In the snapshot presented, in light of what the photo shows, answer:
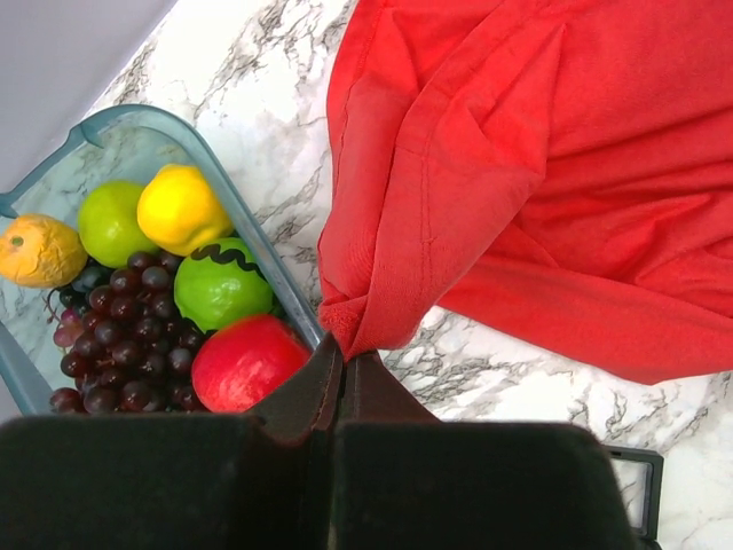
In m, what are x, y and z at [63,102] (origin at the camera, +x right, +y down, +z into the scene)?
(-0.284, -0.165, 0.412)

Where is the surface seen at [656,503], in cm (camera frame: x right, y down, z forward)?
(21.3, 16.6, 32.9)

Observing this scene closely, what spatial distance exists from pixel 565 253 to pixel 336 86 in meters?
0.211

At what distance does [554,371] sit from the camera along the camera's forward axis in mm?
346

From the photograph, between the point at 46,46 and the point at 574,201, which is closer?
the point at 574,201

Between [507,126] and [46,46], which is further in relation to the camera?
[46,46]

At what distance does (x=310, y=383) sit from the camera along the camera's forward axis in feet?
0.314

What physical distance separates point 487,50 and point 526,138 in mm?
72

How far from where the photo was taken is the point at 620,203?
312 mm

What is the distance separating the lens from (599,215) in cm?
31.3

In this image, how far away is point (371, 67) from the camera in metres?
0.335

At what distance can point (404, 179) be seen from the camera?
10.08 inches

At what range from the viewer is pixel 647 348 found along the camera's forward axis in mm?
305

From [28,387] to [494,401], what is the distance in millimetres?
377

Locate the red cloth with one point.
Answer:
(458, 195)

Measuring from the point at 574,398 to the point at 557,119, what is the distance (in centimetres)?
20.7

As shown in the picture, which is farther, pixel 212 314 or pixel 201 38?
pixel 201 38

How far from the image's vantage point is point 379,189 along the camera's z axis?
0.247 metres
